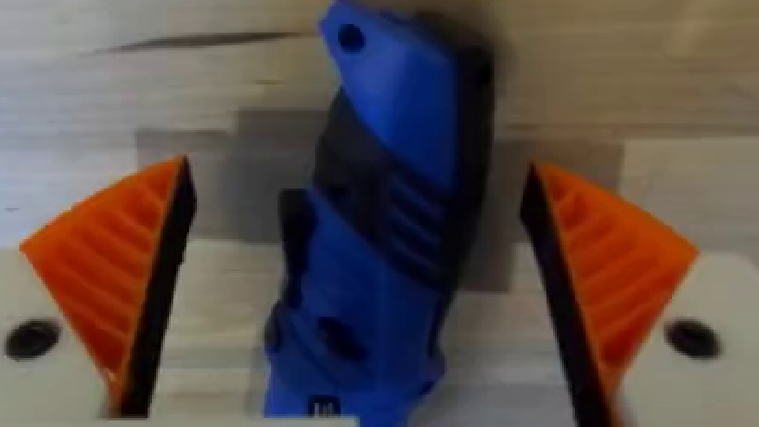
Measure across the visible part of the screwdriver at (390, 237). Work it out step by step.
Real size ≈ 5.4 cm
Opposite edges: (278, 212), (468, 255)
Apparent size = sqrt((468 - 278)^2 + (255 - 212)^2) = 195 px
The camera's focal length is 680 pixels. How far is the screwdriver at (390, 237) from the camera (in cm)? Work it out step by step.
Distance from the camera = focal length * real size / apparent size = 680 * 5.4 / 195 = 18.8 cm
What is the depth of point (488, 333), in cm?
23.7
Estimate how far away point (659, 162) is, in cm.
20.6
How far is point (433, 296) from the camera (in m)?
0.188
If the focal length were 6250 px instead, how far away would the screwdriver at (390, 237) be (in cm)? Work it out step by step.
Distance from the camera = focal length * real size / apparent size = 6250 * 5.4 / 195 = 173.1 cm
